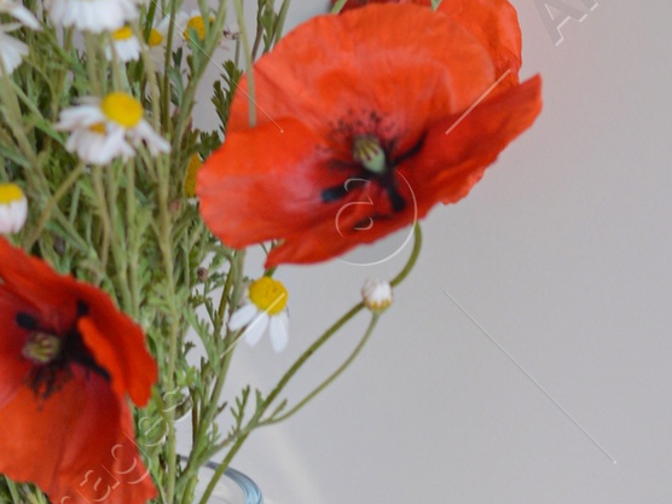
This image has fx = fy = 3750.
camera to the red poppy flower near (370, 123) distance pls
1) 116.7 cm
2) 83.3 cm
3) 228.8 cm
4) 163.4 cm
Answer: 2
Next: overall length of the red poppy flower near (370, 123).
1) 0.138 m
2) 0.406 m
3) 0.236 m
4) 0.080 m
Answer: 4
